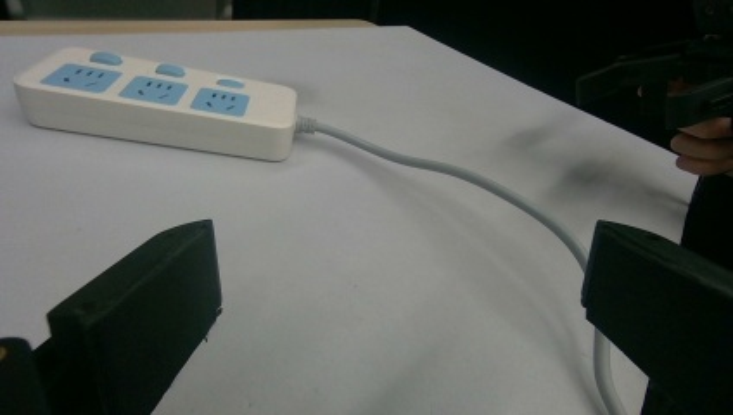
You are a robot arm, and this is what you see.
Query: What's the depth to the spot at pixel (427, 57) in inches?
Result: 21.4 in
Query: How far does the camera sit from the spot at pixel (239, 370) in inches?
Result: 6.2 in
Query: Tell me how far into the scene the spot at pixel (270, 47) sits, measured from the camera. Answer in inches.
Result: 17.1 in
Query: I need to know: is the spot at pixel (502, 255) over 5 in from the camera? Answer yes or no.
Result: yes
Query: Which object has the greater depth, the spot at pixel (277, 351) or the spot at pixel (92, 182)?
Result: the spot at pixel (92, 182)
Query: What's the range from the camera to the spot at pixel (417, 158) in inches?
Result: 12.0 in
Query: Checking: how far is the spot at pixel (427, 57) from the spot at pixel (270, 47) in inches?
Result: 9.1 in
